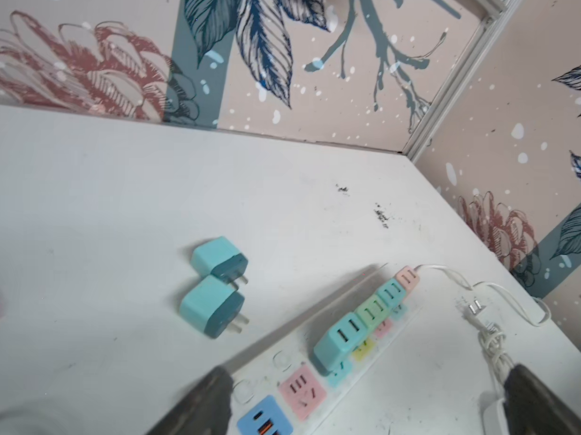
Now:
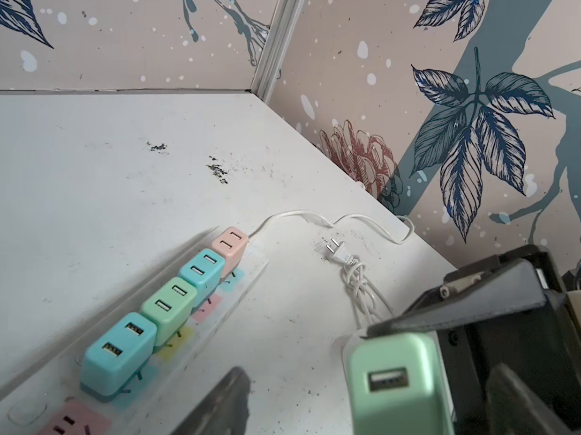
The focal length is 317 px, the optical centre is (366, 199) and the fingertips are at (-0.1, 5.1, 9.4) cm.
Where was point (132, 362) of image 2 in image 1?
[348, 351]
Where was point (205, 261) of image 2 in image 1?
[392, 288]
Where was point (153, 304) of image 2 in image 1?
[363, 310]
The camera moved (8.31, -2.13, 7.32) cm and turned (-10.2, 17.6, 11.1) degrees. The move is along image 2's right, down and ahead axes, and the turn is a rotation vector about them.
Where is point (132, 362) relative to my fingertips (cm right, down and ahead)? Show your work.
Match in image 1: (348, 351)
Lens distortion: small
Corrected for the turn = (348, 351) rotated by (10.2, -17.6, -11.1) degrees = (275, 302)
Parallax in x = 275 - 132 = 143 px
Pixels from centre = 275 - 366 = -91 px
Depth = (focal length * move right - pixels from centre * move ahead) / parallax = (317 * 8.31 - (-91) * 7.32) / 143 = (2634.27 - (-666.12)) / 143 = 3300.39 / 143 = 23.1 cm
Right of the camera: about -17.1 cm
Down from the camera: about 11.2 cm
Offset = (right, down, depth) - fingertips = (-17.1, 11.2, 23.1) - (-0.1, 5.1, 9.4) = (-17.0, 6.1, 13.7) cm
If I closed now, would that point be between the fingertips? no
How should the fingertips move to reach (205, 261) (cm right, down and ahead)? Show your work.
Match in image 1: (392, 288)
Lens distortion: small
Corrected for the turn = (392, 288) rotated by (10.2, -17.6, -11.1) degrees = (306, 233)
Parallax in x = 306 - 205 = 101 px
Pixels from centre = 306 - 366 = -60 px
Depth = (focal length * move right - pixels from centre * move ahead) / parallax = (317 * 8.31 - (-60) * 7.32) / 101 = (2634.27 - (-439.2)) / 101 = 3073.47 / 101 = 30.4 cm
Right of the camera: about -15.5 cm
Down from the camera: about 5.6 cm
Offset = (right, down, depth) - fingertips = (-15.5, 5.6, 30.4) - (-0.1, 5.1, 9.4) = (-15.4, 0.5, 21.0) cm
If I closed now, would that point be between the fingertips? no
